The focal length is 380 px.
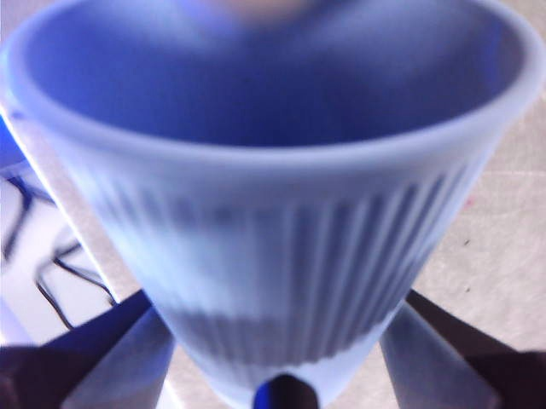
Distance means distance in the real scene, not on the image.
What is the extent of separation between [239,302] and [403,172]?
0.121 ft

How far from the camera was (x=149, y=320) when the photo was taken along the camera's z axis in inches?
3.45

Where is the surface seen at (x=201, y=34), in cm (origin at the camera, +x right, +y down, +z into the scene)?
(-2.2, -4.8, 10.9)

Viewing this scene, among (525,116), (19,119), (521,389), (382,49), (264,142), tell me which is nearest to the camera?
(521,389)

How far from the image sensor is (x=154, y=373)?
0.094 meters

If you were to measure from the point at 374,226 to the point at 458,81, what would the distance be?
49 mm

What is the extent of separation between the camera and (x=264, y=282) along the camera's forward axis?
2.64 inches

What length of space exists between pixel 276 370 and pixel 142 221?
0.140 ft

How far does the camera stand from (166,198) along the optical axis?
0.061 m

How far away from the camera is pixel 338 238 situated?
0.063 metres

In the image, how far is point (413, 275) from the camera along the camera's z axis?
0.081m

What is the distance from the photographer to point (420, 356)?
0.086m

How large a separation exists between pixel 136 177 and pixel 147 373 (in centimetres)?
5.2

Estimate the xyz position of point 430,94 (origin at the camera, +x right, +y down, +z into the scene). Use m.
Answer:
(0.038, -0.028, 0.097)

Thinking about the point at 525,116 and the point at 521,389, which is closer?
the point at 521,389

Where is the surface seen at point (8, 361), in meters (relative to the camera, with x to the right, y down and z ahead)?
(-0.034, 0.020, 0.048)

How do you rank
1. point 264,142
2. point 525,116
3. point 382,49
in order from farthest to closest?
point 525,116
point 264,142
point 382,49

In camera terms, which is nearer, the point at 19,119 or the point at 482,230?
the point at 19,119

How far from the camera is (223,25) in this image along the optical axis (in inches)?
4.41

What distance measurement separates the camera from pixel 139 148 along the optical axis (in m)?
0.059

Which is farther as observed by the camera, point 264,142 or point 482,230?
point 482,230

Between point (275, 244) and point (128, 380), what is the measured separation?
4.6 centimetres

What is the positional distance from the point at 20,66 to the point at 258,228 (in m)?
0.053
